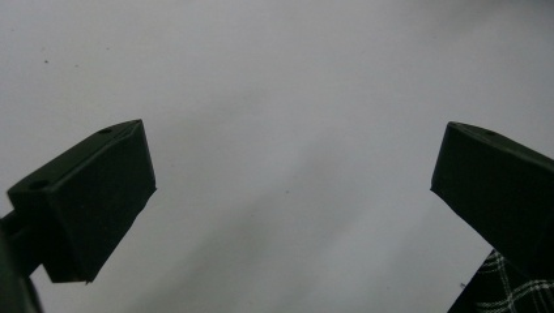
Is point [239, 142] more than 9 cm from where the picture was taken?
[A] Yes
[B] No
=> [A] Yes
How much more remote from the camera is point [289, 98] than point [269, 283]?
[A] 7.7 cm
[B] 5.4 cm
[C] 2.7 cm
[D] 3.8 cm
=> [B] 5.4 cm
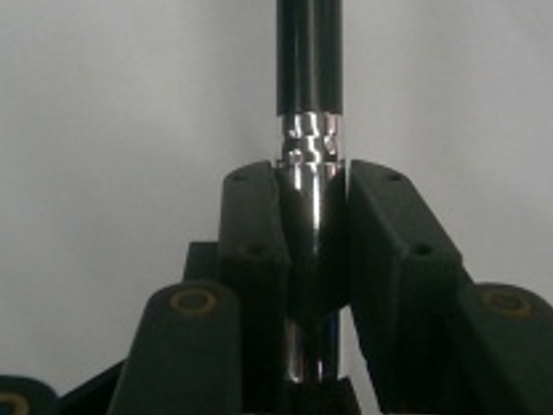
Is point [75, 1] more than 33 cm from where the picture was taken?
[A] Yes
[B] No
=> [B] No
How much more remote from the camera is point [440, 200] than point [336, 222]?
[A] 3.1 cm
[B] 9.4 cm
[C] 5.4 cm
[D] 16.2 cm
=> [C] 5.4 cm
